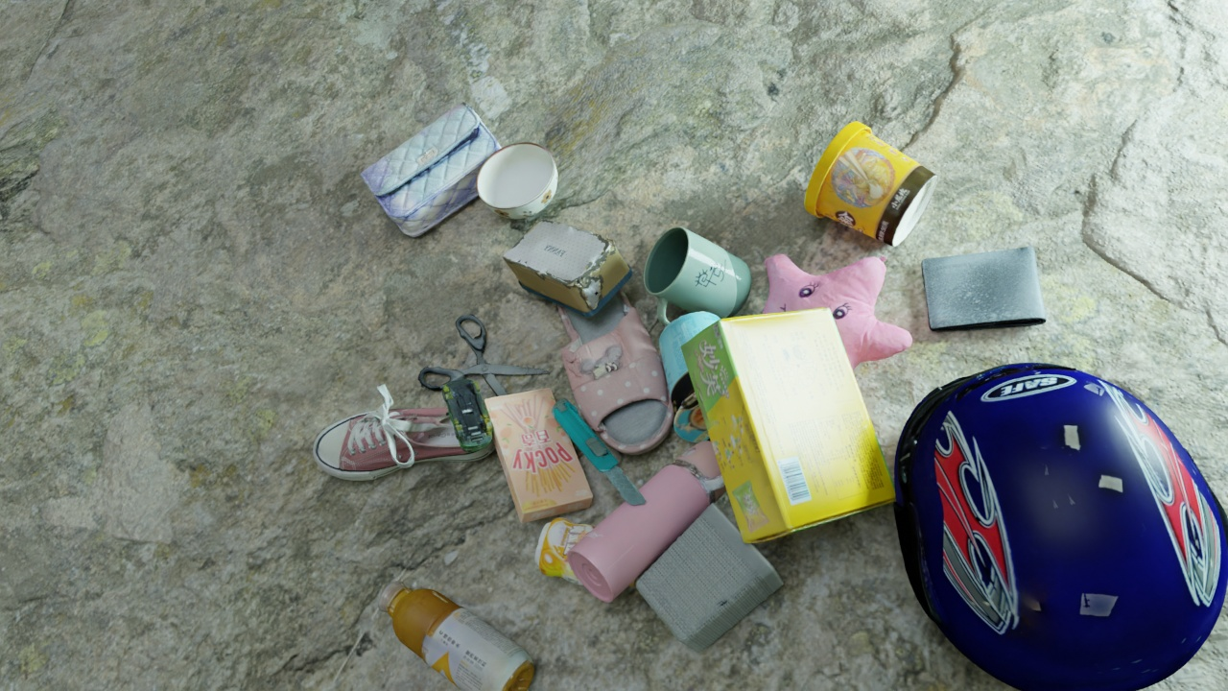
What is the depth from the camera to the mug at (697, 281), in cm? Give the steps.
Edges: (643, 275), (751, 275)
True span parallel to the image plane ≈ 12.6 cm
Apparent span = 751 − 643 = 108 px
Focal length ≈ 880 px
Distance from the camera = focal length × true span / apparent span = 880 × 12.6 / 108 = 102.7 cm
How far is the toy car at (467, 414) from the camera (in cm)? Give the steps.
Edges: (456, 378), (480, 450)
True span parallel to the image plane ≈ 8.8 cm
Apparent span = √((480 − 456)² + (450 − 378)²) = 76 px
Distance from the camera = focal length × true span / apparent span = 880 × 8.8 / 76 = 101.9 cm
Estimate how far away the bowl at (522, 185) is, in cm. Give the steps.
Edges: (476, 180), (558, 180)
True span parallel to the image plane ≈ 11.2 cm
Apparent span = 558 − 476 = 82 px
Distance from the camera = focal length × true span / apparent span = 880 × 11.2 / 82 = 120.2 cm
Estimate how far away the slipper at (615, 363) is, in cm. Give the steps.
Edges: (604, 307), (645, 453)
True span parallel to the image plane ≈ 18.2 cm
Apparent span = √((645 − 604)² + (453 − 307)²) = 152 px
Distance from the camera = focal length × true span / apparent span = 880 × 18.2 / 152 = 105.4 cm
